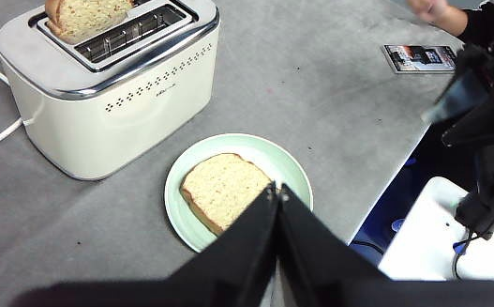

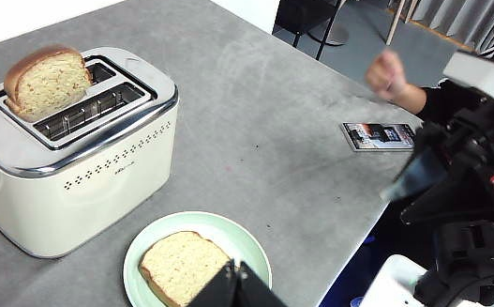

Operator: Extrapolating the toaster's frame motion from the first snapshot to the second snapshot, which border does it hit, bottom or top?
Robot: bottom
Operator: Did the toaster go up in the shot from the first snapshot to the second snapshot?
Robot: no
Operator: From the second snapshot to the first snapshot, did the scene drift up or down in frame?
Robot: up
